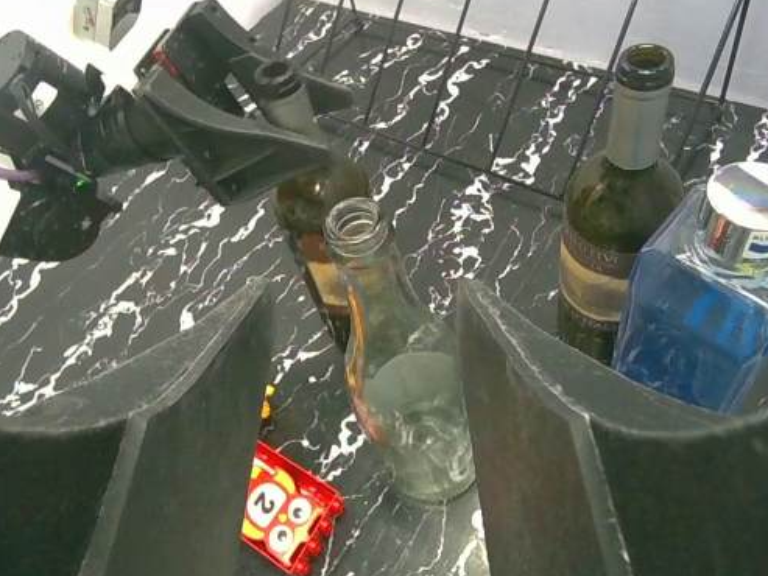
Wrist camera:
[INFO] the dark bottle at (304, 198) left or right of hand: Left
[INFO] the small square bottle at (723, 277) from gripper fingertips: 167mm
